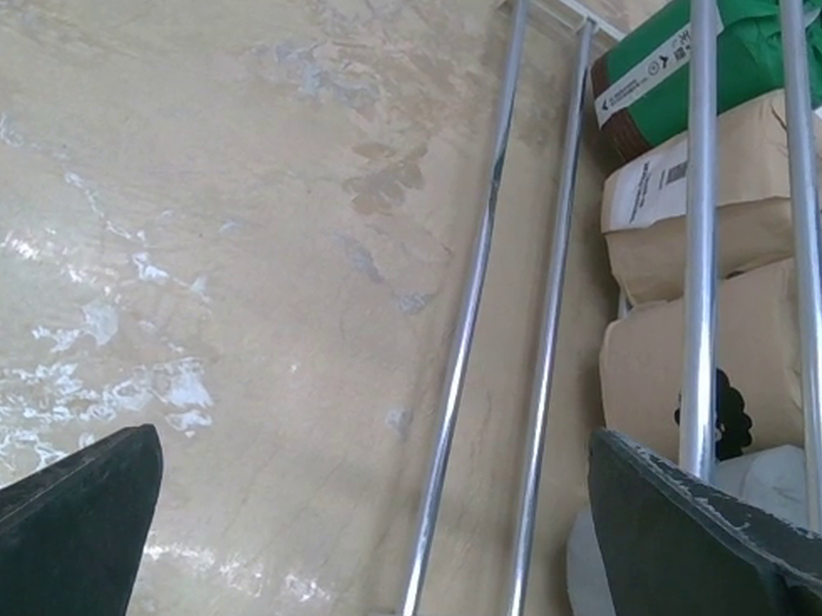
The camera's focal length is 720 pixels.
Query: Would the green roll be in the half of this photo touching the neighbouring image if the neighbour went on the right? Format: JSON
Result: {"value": "yes"}
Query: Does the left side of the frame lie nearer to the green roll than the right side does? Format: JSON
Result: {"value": "no"}
